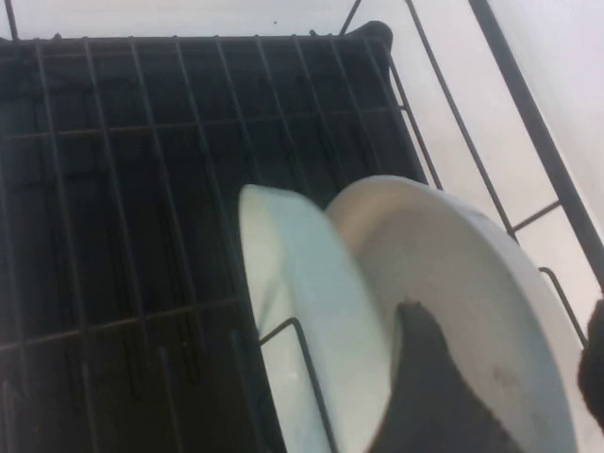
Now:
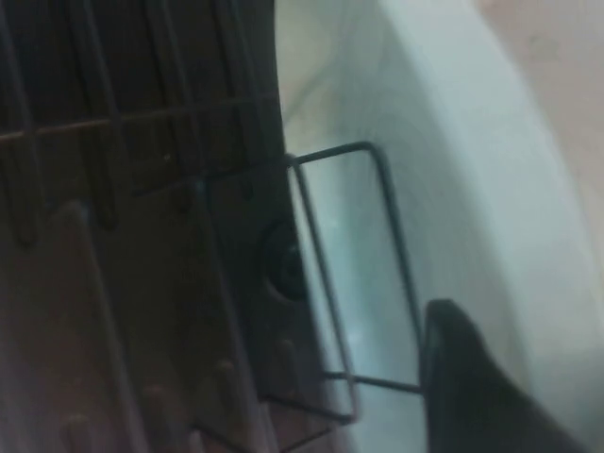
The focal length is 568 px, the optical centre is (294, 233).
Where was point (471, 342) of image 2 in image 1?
on the gripper
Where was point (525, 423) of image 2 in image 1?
on the gripper
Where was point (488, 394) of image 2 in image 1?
on the gripper
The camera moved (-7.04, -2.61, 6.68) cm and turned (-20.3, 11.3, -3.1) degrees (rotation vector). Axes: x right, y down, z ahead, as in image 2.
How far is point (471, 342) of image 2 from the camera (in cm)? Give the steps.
Same point in image 1: it moves with the camera, so can't triangulate
Depth ~ 9.5 cm
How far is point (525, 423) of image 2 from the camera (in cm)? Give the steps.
Same point in image 1: it moves with the camera, so can't triangulate
Depth ~ 7.1 cm
